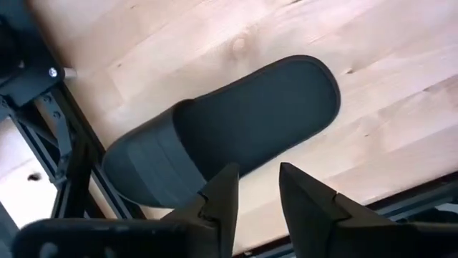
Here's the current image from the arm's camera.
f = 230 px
From the fingertips, how far forward (along the gripper axis) is the black slide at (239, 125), in centimetres? Round it. Digits only.
12
